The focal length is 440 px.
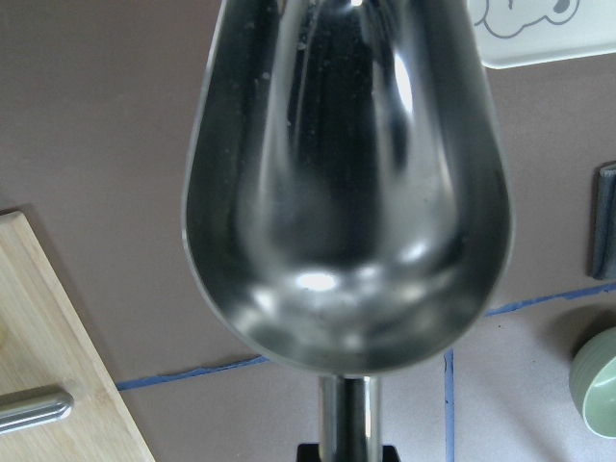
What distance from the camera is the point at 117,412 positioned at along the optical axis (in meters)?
0.424

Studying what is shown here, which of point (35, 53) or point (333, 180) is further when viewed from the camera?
point (35, 53)

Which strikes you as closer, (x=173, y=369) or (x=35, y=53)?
(x=35, y=53)

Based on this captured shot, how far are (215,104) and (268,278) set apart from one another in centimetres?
5.6

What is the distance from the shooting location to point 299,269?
122 millimetres

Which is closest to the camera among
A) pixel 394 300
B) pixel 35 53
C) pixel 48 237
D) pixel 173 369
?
pixel 394 300

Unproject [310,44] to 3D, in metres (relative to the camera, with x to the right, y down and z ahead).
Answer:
(0.000, -0.055, 0.132)

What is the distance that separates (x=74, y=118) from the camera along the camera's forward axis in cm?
33.4

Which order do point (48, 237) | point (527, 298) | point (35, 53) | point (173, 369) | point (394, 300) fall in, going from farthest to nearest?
1. point (527, 298)
2. point (173, 369)
3. point (48, 237)
4. point (35, 53)
5. point (394, 300)

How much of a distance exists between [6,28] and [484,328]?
493mm

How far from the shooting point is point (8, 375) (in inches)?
15.39

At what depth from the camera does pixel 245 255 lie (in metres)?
0.125

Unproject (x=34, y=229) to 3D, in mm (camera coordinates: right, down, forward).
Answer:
(-224, 0, 361)

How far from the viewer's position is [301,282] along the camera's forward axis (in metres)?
0.120

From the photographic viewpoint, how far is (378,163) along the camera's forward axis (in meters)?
0.127

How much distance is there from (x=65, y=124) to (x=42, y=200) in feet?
0.216

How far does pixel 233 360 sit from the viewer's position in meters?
0.439

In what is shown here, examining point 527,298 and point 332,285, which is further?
point 527,298

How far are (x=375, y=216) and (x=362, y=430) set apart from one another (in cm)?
5.5

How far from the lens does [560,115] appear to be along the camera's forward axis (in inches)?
15.40

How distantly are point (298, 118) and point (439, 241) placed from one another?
0.053 metres

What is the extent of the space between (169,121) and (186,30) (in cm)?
6.8

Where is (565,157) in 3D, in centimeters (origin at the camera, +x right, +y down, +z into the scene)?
(23.5, -6.6, 40.7)
